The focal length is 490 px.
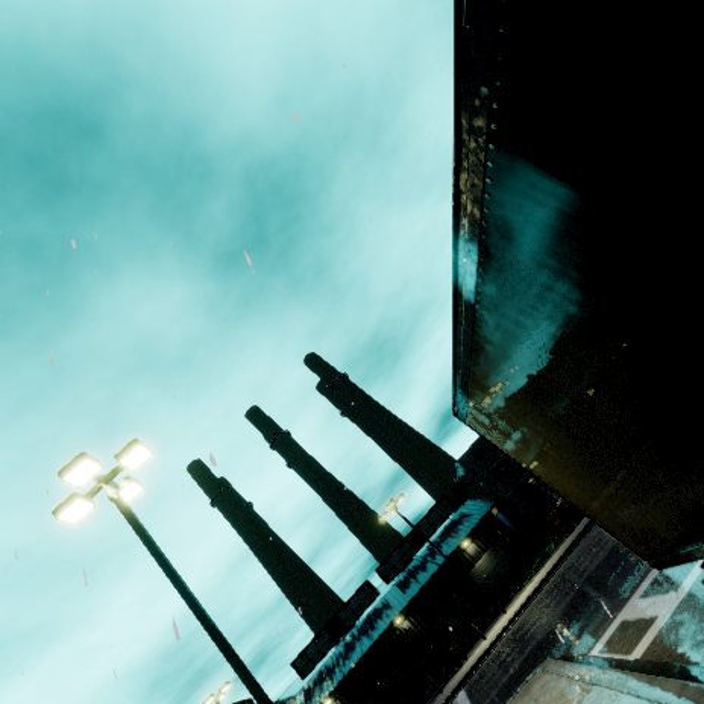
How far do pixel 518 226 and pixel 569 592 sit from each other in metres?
18.8

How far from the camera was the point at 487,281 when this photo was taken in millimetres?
3762

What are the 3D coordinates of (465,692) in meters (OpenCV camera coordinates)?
(5.36, 16.19, 22.07)

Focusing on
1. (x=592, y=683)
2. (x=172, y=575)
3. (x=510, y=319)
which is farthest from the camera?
(x=172, y=575)

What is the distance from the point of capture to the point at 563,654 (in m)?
11.3

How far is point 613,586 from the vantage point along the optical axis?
12.5 m

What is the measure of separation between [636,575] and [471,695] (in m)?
12.7

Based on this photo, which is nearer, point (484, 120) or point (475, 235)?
point (484, 120)

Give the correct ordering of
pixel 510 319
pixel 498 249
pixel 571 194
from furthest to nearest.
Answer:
pixel 510 319, pixel 498 249, pixel 571 194

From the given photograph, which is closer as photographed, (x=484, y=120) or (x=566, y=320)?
(x=484, y=120)

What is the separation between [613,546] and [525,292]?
16970mm

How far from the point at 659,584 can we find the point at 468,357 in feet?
26.3

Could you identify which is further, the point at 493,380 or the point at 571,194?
the point at 493,380

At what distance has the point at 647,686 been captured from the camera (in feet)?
18.9

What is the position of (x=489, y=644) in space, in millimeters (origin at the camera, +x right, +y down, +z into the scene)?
(7460, 15907, 25501)

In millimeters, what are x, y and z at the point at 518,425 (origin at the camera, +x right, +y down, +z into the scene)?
(1799, 810, 5272)

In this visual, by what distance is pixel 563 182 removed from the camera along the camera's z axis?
2.62 metres

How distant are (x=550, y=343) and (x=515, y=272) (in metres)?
0.68

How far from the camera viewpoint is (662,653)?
6940mm

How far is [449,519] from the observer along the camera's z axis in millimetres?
48053

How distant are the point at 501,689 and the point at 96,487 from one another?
1398cm

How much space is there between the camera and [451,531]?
44.4 m

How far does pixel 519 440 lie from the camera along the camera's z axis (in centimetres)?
555
